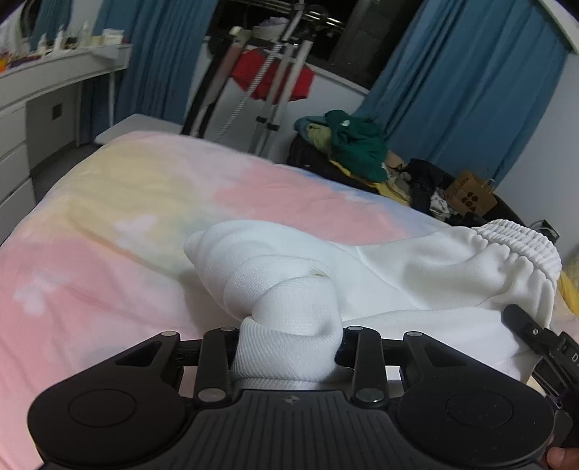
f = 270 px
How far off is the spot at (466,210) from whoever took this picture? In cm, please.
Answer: 179.2 cm
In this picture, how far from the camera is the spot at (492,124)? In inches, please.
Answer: 61.8 in
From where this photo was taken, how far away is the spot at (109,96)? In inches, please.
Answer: 50.4 in
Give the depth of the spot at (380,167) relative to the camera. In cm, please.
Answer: 139.5 cm
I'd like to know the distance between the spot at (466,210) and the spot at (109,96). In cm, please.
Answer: 274.2 cm
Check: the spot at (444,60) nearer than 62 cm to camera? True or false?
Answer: False
